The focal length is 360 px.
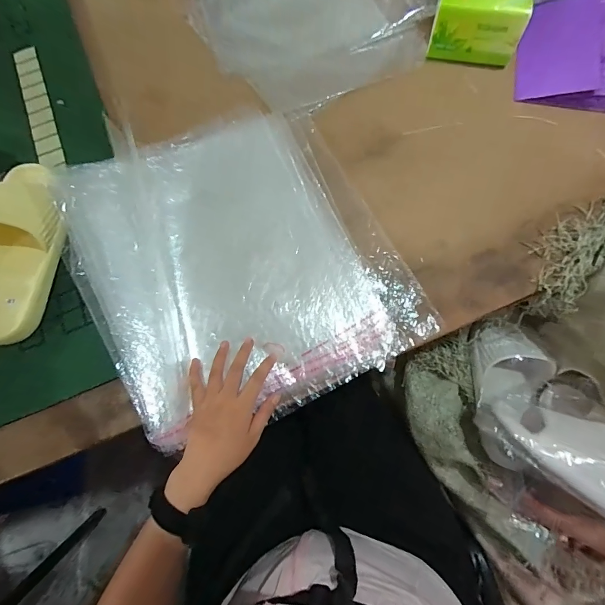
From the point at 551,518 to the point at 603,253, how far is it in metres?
0.360

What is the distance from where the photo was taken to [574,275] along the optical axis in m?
0.463

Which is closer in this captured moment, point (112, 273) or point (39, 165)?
point (112, 273)

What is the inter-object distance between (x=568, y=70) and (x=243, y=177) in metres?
0.522

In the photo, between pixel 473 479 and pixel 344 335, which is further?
pixel 473 479

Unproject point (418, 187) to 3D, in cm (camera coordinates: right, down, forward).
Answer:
(17.2, -17.0, 52.9)

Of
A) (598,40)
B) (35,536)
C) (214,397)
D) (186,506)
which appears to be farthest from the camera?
(35,536)

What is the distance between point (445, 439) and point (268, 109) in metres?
0.562

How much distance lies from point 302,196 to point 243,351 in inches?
9.04

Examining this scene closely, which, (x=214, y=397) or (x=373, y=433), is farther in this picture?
(x=373, y=433)

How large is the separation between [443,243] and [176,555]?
19.06 inches

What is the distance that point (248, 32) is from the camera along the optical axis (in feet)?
2.091

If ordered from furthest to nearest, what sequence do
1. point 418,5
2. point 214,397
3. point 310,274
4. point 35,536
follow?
1. point 35,536
2. point 418,5
3. point 310,274
4. point 214,397

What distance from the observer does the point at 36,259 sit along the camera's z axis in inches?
18.40

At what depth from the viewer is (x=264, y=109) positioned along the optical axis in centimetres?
55.6

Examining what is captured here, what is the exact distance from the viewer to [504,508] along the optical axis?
19.28 inches

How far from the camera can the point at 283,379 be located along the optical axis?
0.448m

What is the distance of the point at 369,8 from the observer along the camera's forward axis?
632 millimetres

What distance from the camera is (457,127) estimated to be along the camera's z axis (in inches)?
21.38

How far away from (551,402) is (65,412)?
25.92 inches

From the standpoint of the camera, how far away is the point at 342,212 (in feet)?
1.664

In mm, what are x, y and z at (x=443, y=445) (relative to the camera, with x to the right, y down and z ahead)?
(206, 209, 511)

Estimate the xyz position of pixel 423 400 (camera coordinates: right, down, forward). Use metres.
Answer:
(0.185, 0.150, 0.538)
